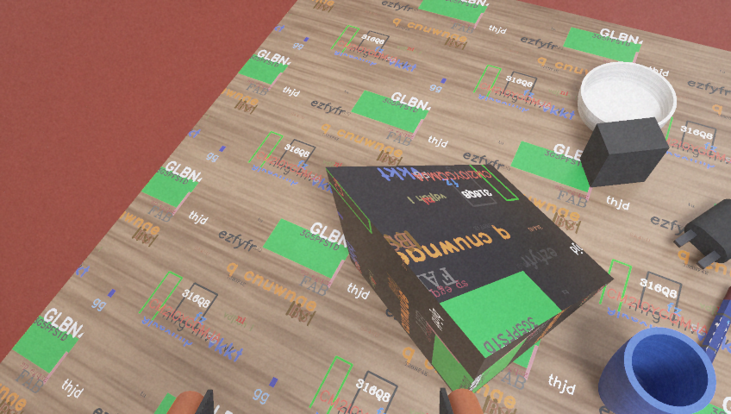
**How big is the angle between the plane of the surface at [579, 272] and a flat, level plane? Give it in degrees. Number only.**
42

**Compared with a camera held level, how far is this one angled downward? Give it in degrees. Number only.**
60

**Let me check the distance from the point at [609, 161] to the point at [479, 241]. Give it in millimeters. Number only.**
156

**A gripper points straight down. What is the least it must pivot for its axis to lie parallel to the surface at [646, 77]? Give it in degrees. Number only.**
4

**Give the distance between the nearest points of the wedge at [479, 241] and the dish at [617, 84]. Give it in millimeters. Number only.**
95

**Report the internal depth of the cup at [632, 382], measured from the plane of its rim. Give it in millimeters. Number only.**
67

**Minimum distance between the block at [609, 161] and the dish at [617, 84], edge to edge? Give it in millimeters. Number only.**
9

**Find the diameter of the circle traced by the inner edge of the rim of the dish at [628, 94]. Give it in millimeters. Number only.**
77

